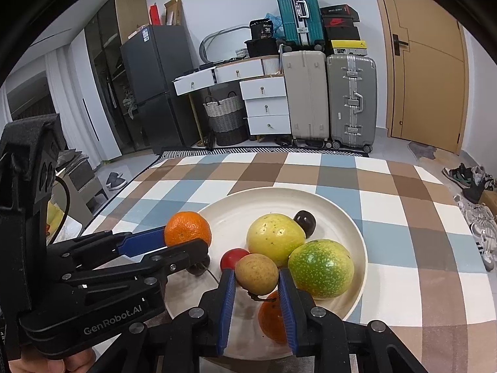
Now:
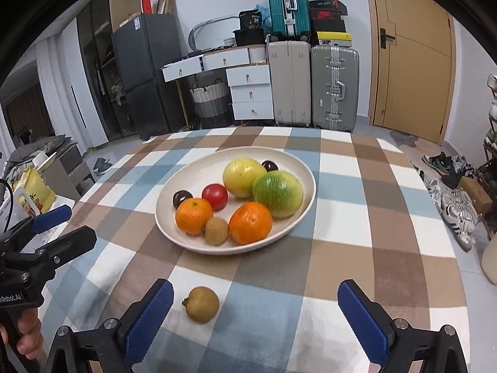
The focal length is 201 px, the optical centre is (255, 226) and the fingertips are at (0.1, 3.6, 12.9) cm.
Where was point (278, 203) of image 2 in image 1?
[324, 287]
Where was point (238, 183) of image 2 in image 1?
[269, 253]
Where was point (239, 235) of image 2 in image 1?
[272, 335]
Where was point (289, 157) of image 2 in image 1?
[327, 203]
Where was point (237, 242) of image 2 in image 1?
[269, 339]
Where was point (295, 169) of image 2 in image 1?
[336, 222]
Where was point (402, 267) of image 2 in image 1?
[448, 343]
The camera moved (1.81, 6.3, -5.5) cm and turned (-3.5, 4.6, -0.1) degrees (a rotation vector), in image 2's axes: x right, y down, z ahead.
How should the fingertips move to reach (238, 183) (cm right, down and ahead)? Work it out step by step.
Same point in image 1: (269, 253)
Lens distortion: small
Corrected for the turn = (269, 253) rotated by (3.5, -4.6, 0.1) degrees = (253, 241)
Parallax in y = 241 - 183 = 58 px
Pixels from centre = 241 - 226 = 15 px
Depth = (focal length · move down - pixels from centre · move ahead) / parallax = (201 · 6.3 - 15 · (-5.5)) / 58 = (1266.3 - (-82.5)) / 58 = 1348.8 / 58 = 23.3 cm
Right of the camera = (x - centre x) · depth / focal length = (238 - 255) · 23.3 / 201 = -2.0 cm
Down from the camera = (y - centre y) · depth / focal length = (183 - 226) · 23.3 / 201 = -5.0 cm
Offset = (right, down, depth) - fingertips = (-2.0, -5.0, 23.3) - (0.1, 3.6, 12.9) = (-2.1, -8.6, 10.4) cm
Between the fingers? no
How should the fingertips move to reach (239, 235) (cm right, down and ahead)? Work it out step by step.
Same point in image 1: (272, 335)
Lens distortion: too large to triangulate
Depth ≈ 19.3 cm
Right of the camera = (x - centre x) · depth / focal length = (239 - 255) · 19.3 / 201 = -1.5 cm
Down from the camera = (y - centre y) · depth / focal length = (235 - 226) · 19.3 / 201 = 0.9 cm
Offset = (right, down, depth) - fingertips = (-1.5, 0.9, 19.3) - (0.1, 3.6, 12.9) = (-1.6, -2.7, 6.4) cm
Between the fingers? no
